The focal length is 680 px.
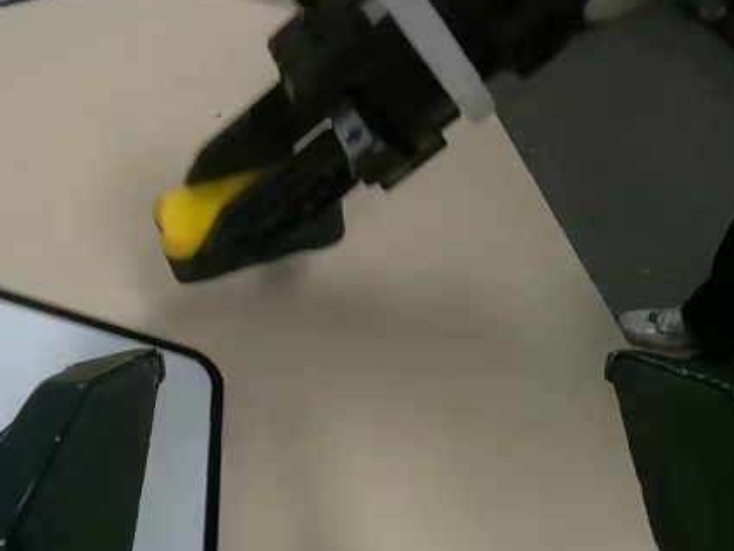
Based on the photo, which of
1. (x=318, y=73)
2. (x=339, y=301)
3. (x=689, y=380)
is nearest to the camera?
(x=689, y=380)

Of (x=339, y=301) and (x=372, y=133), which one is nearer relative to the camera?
(x=372, y=133)

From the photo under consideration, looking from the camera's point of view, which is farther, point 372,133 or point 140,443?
point 372,133

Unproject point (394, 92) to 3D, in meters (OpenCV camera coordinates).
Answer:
(0.008, -0.053, 0.204)

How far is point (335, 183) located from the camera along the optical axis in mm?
221

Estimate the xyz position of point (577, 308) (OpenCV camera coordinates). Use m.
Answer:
(0.085, 0.014, 0.282)

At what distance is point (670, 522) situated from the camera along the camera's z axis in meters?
0.088

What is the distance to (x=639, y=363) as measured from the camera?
0.099 m

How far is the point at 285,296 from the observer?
275 millimetres

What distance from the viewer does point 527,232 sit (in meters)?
0.312

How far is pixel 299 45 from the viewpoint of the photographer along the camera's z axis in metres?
0.209

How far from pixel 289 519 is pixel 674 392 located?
149 millimetres

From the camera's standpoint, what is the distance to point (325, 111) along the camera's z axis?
0.210 m

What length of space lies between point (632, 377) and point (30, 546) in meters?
0.082

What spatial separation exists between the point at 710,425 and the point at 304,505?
0.156 meters

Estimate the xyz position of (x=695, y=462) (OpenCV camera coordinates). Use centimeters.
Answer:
(4.0, 2.3, 8.4)

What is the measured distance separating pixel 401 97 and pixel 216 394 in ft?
0.368

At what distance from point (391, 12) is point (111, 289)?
0.152 metres

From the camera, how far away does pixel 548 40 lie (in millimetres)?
210

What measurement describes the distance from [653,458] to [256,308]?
195mm

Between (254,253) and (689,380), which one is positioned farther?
(254,253)

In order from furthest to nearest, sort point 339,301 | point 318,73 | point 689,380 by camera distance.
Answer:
point 339,301 > point 318,73 > point 689,380

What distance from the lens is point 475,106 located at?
202 mm
